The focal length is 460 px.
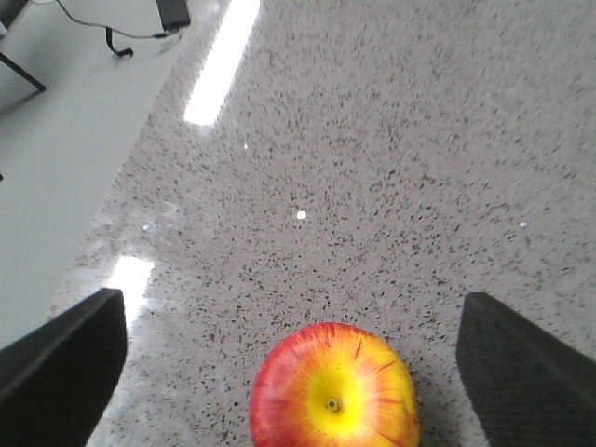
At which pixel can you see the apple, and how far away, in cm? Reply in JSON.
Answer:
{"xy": [332, 391], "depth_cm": 18.2}

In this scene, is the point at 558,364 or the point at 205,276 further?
the point at 205,276

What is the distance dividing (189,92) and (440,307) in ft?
0.772

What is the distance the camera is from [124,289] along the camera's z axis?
27.4cm

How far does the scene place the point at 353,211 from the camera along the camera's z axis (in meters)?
0.295

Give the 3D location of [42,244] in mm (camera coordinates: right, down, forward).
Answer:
(-686, 99, 1252)

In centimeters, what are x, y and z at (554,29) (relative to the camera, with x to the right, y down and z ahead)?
(20.8, -14.4, 37.3)

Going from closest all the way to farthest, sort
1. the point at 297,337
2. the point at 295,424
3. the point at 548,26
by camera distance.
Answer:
the point at 295,424
the point at 297,337
the point at 548,26

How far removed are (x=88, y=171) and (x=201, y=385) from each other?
4.156 feet

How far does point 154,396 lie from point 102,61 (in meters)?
1.577

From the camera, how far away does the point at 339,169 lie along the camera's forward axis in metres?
0.311

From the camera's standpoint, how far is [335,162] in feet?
1.031

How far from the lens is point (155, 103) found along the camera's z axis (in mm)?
346

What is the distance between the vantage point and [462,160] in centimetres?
31.2

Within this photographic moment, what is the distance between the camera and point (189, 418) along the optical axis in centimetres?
23.8

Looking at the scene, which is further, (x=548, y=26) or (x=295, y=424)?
(x=548, y=26)

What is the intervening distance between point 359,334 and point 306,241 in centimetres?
9.7

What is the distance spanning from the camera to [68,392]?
0.087 meters
